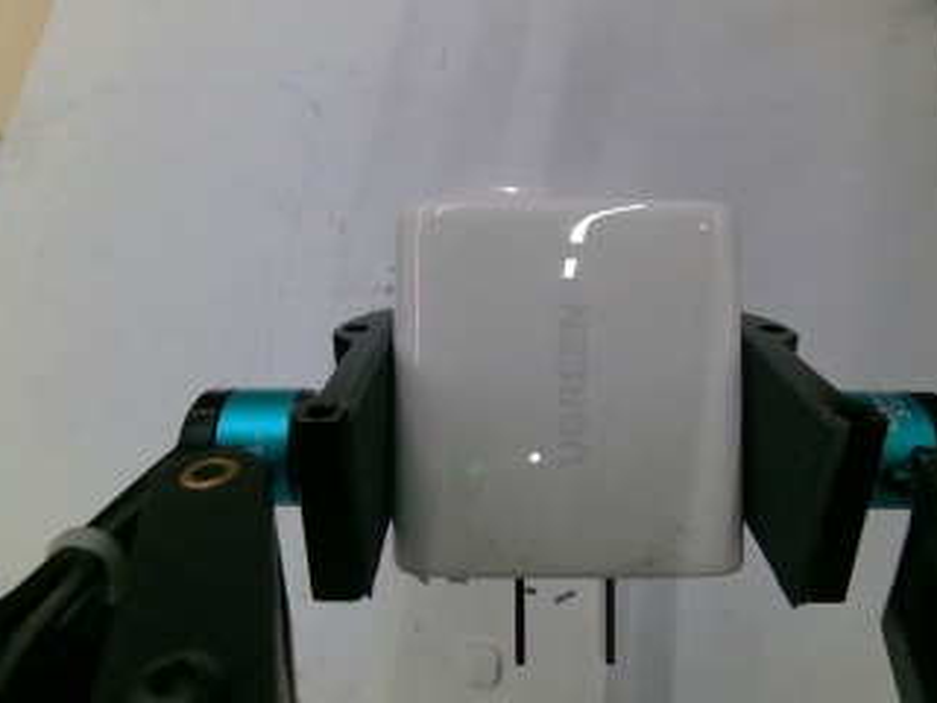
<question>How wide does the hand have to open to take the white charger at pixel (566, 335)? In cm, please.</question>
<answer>4.9 centimetres</answer>
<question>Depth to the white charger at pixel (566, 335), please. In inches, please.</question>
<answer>3.6 inches</answer>
